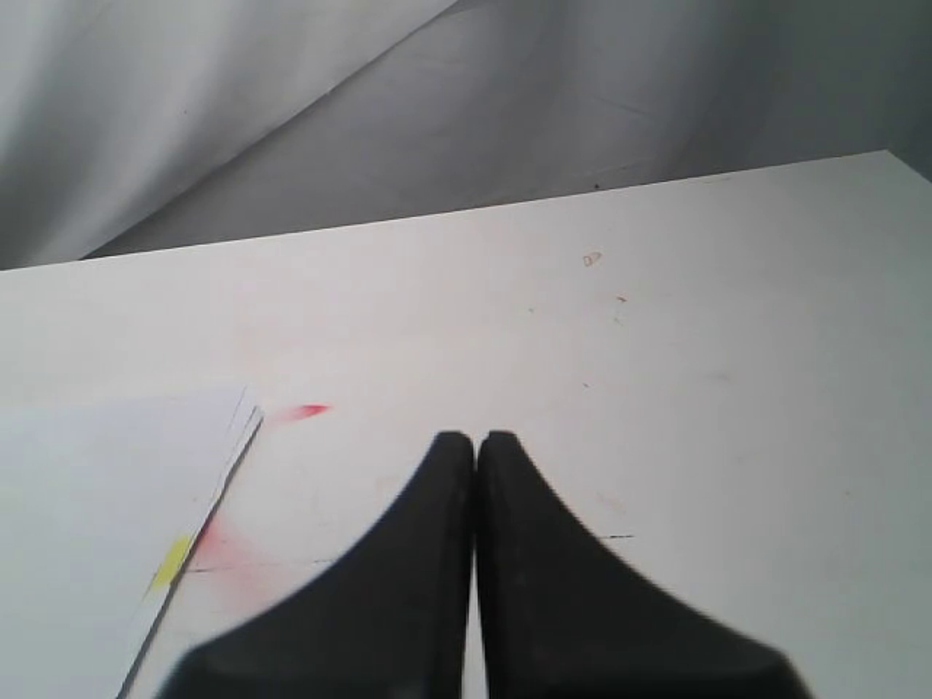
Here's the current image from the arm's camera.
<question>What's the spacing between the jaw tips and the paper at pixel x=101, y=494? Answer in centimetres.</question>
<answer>36.8</answer>
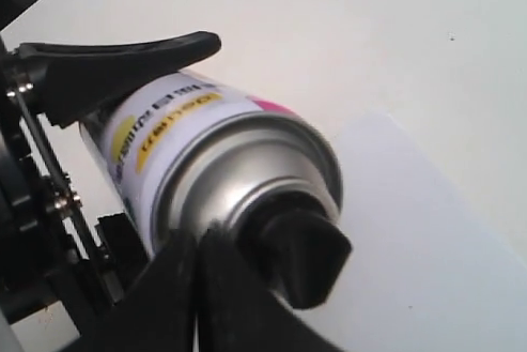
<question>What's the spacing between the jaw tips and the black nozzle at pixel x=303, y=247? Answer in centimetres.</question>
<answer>2.7</answer>
